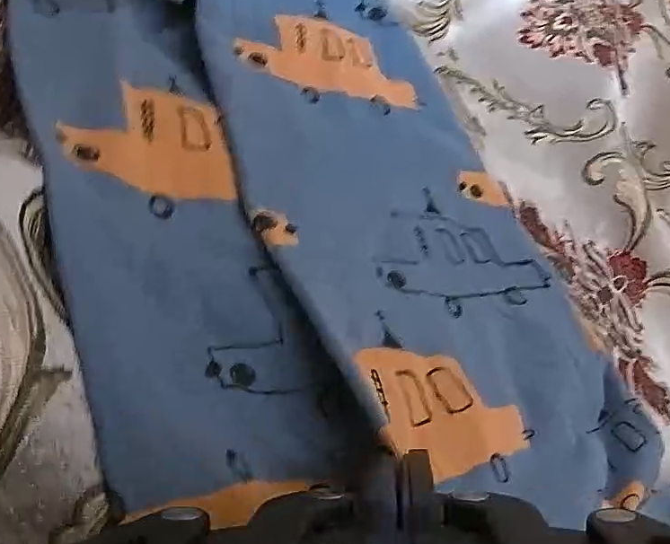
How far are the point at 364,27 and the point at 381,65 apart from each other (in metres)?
0.022

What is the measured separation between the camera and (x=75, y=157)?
163 millimetres

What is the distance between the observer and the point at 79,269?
0.460 ft

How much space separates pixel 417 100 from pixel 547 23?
0.872 ft

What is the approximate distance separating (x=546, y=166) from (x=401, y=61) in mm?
183

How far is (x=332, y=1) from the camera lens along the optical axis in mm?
305

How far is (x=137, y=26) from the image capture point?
22.0cm

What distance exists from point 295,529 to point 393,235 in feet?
0.556

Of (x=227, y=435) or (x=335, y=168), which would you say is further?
(x=335, y=168)

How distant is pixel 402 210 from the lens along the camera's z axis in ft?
0.857

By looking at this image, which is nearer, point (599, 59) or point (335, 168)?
point (335, 168)

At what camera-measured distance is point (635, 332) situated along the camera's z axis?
0.410 m

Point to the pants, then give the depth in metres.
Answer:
[300, 224], 0.212 metres

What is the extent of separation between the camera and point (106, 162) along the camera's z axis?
172mm

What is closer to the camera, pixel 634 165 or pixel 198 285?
pixel 198 285

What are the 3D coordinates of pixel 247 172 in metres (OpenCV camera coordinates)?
(-0.028, -0.031, 0.211)

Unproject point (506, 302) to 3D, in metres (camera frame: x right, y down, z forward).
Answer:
(0.068, 0.012, 0.263)

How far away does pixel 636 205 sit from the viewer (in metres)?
0.441
